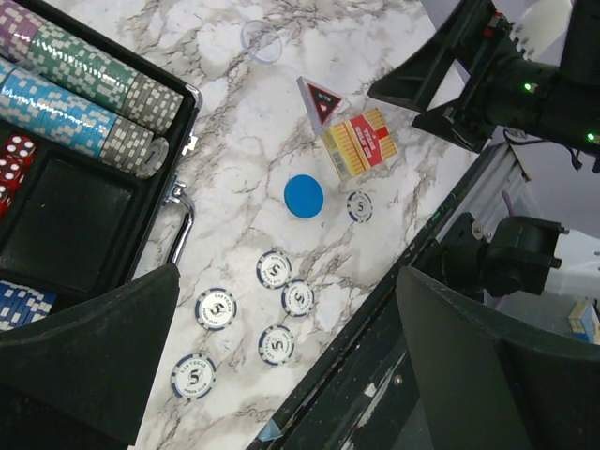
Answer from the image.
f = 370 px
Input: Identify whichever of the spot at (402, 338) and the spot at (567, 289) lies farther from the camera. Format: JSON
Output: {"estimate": "spot at (402, 338)"}
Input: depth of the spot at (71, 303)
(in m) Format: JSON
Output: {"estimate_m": 0.270}
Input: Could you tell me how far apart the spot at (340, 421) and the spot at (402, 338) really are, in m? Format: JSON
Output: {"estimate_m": 0.131}
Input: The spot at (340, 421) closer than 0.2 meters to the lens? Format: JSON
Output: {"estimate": false}
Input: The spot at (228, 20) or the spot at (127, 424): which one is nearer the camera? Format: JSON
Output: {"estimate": "spot at (127, 424)"}
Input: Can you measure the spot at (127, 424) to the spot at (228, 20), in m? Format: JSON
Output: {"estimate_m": 0.411}
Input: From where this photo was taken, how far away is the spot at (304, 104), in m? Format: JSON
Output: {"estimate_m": 0.440}
